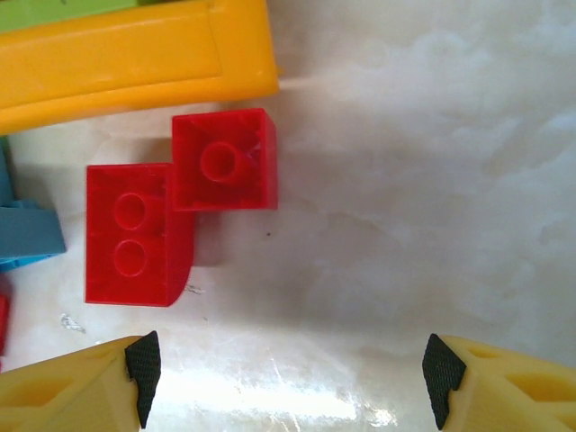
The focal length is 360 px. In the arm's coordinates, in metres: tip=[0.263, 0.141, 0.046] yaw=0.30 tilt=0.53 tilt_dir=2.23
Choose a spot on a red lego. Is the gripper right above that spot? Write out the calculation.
Red lego: pixel (222, 150)
Going straight down, the gripper lands at: (310, 319)
Error right in the picture ≈ -0.025 m
Error up in the picture ≈ 0.059 m
Picture right, in the arm's axes = (cos(yaw), sin(yaw)) = (cos(0.30), sin(0.30)) = (0.955, 0.296)
Picture up, in the arm's axes = (-sin(yaw), cos(yaw)) = (-0.296, 0.955)
Move = error right × picture right + error up × picture up = -0.025 × (0.955, 0.296) + 0.059 × (-0.296, 0.955) = (-0.041, 0.049) m
New position = tip + move = (0.263, 0.141) + (-0.041, 0.049) = (0.222, 0.190) m
Distance to move = √((-0.041)² + 0.049²) = 0.064 m
Lined up (within 0.02 m)? 0.064 ≥ 0.02, so no
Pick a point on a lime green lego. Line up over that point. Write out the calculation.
Lime green lego: pixel (37, 13)
Going straight down, the gripper lands at: (310, 319)
Error right in the picture ≈ -0.082 m
Error up in the picture ≈ 0.102 m
Picture right, in the arm's axes = (cos(yaw), sin(yaw)) = (cos(0.30), sin(0.30)) = (0.955, 0.296)
Picture up, in the arm's axes = (-sin(yaw), cos(yaw)) = (-0.296, 0.955)
Move = error right × picture right + error up × picture up = -0.082 × (0.955, 0.296) + 0.102 × (-0.296, 0.955) = (-0.109, 0.073) m
New position = tip + move = (0.263, 0.141) + (-0.109, 0.073) = (0.154, 0.214) m
Distance to move = √((-0.109)² + 0.073²) = 0.131 m
Lined up before the move (within 0.02 m)? 0.131 ≥ 0.02, so no
